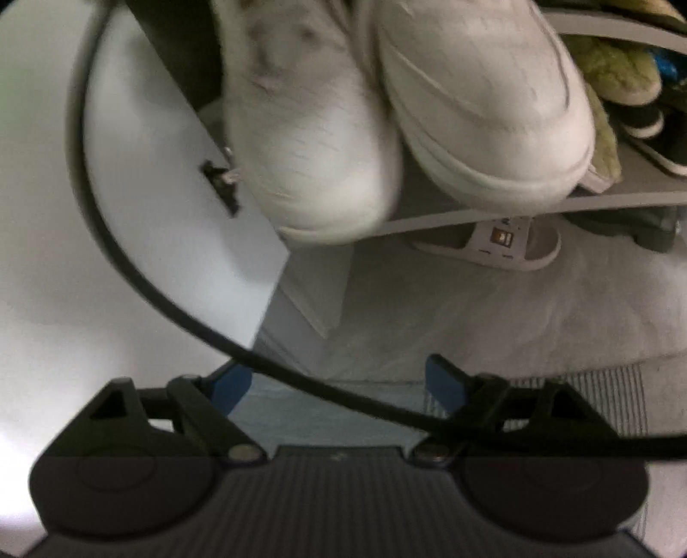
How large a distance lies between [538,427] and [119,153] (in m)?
0.308

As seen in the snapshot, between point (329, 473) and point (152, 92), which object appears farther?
point (152, 92)

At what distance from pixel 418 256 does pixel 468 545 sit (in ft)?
1.988

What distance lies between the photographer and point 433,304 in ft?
1.756

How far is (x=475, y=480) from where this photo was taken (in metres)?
0.049

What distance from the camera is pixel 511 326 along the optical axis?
445 millimetres

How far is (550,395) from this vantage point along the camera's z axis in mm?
75

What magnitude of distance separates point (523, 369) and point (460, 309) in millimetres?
153

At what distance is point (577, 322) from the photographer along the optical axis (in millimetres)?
391

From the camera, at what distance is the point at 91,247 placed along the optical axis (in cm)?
17.9

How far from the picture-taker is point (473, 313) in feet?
1.607

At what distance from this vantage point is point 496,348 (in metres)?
0.434

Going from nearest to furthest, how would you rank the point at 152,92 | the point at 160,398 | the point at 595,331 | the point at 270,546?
the point at 270,546 → the point at 160,398 → the point at 152,92 → the point at 595,331

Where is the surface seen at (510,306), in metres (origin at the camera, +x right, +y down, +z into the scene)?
(0.273, 0.033, 0.466)

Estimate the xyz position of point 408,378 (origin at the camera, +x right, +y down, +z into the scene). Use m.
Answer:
(0.100, 0.141, 0.465)

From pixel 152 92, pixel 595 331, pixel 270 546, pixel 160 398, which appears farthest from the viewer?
pixel 595 331

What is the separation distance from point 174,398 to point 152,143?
10.01 inches

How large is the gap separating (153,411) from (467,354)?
1.472ft

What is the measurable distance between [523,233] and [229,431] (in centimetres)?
56.5

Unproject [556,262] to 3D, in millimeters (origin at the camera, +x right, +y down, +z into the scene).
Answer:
(380, -42, 473)

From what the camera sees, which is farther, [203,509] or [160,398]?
[160,398]

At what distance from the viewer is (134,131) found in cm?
21.2

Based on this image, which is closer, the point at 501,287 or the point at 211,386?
the point at 211,386
